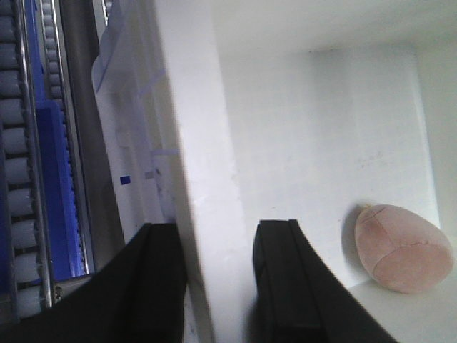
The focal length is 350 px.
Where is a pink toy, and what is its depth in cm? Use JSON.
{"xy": [403, 246], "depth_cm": 33.9}
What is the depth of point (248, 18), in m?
0.23
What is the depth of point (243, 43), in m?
0.30
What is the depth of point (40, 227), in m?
0.39
